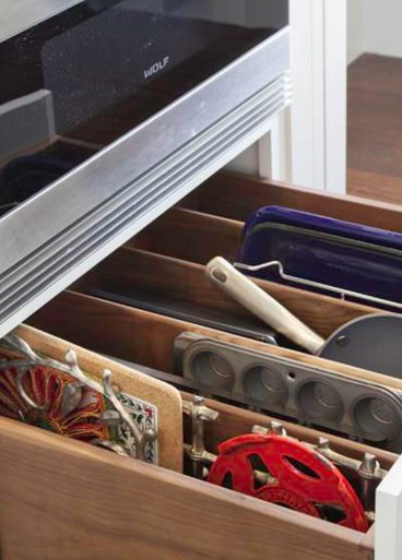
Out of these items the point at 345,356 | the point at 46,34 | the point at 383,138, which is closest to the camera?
the point at 46,34

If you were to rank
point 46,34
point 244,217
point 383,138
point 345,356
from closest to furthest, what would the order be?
point 46,34 < point 345,356 < point 244,217 < point 383,138

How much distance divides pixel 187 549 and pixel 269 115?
23.5 inches

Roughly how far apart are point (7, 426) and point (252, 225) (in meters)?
0.41

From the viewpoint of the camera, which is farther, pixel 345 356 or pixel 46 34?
pixel 345 356

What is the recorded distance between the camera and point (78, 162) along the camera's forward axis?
1.22 metres

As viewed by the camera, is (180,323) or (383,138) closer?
(180,323)

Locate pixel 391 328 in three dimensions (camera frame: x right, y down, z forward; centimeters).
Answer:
(19, 5, 132)

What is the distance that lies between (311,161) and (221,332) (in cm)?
50

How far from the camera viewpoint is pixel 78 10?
1162mm

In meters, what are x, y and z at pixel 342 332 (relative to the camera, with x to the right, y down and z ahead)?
(0.14, 0.05, 1.33)

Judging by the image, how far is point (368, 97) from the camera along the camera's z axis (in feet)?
8.79

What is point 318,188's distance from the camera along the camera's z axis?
1782 mm

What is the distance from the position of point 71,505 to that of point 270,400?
209 millimetres

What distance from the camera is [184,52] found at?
1.36m

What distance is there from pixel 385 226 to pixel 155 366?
12.9 inches

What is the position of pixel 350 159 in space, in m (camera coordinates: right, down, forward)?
(0.27, -0.22, 2.42)

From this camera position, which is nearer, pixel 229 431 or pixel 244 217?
pixel 229 431

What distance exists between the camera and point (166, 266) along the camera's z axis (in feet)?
4.81

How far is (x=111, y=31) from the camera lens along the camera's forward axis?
1.23 m

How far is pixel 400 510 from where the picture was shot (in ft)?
3.31

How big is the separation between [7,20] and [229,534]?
455mm

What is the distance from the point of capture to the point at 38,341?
1.27 m
